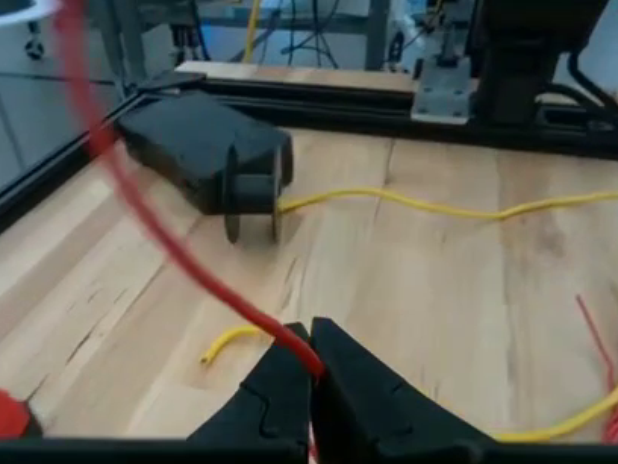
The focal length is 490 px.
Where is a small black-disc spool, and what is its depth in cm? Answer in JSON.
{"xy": [250, 190], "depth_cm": 33.1}
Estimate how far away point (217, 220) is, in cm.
37.5
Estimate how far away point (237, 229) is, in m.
0.354
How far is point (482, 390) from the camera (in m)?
0.247
